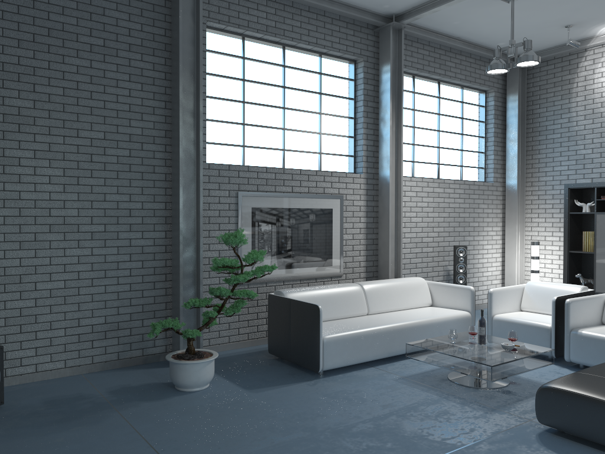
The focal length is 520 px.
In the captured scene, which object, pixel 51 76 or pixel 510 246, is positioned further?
pixel 510 246

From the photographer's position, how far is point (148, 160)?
514 centimetres

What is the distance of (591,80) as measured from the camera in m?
7.63

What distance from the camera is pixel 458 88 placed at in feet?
26.8

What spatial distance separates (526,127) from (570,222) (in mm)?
1846

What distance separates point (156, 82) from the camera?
204 inches

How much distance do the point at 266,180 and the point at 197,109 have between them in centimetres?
117

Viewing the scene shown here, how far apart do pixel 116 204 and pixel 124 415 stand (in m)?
2.02

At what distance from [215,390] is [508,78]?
6.79 metres

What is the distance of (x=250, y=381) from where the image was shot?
4603 mm

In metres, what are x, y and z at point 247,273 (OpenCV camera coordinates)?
(-0.46, 0.38, 4.34)

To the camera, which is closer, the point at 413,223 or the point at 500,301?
the point at 500,301

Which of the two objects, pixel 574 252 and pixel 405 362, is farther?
pixel 574 252

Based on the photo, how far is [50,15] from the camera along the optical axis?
4611 millimetres

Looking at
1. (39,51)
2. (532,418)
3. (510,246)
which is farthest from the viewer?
(510,246)

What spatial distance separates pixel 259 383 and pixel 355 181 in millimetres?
3078

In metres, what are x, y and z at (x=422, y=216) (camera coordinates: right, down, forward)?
(1.71, -0.15, 7.45)

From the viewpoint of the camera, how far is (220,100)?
5801 mm

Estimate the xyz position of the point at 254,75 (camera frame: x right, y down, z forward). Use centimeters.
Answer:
(-56, -175, 604)

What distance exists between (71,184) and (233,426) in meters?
2.64

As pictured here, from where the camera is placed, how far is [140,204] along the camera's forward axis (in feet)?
16.7

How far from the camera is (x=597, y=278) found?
7019 mm

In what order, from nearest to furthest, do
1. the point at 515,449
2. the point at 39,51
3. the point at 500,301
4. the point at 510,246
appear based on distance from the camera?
the point at 515,449 < the point at 39,51 < the point at 500,301 < the point at 510,246
